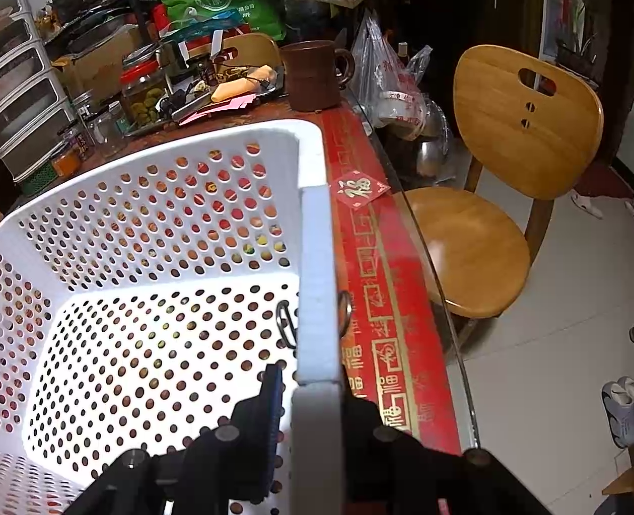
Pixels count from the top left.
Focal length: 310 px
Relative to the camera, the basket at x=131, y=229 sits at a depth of 8.4 in.
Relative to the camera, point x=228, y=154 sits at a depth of 6.9 in.
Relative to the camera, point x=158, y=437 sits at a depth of 6.6 in.
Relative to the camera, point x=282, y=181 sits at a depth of 7.2 in.
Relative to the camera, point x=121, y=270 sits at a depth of 9.3 in.
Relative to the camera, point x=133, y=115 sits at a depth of 21.0 in.
